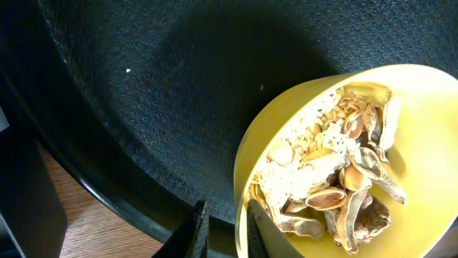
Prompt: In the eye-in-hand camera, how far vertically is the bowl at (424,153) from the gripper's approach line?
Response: up: 1.0cm

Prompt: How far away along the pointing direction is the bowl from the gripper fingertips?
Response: 3.0cm

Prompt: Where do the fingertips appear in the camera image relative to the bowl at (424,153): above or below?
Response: below

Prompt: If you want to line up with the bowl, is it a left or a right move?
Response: right

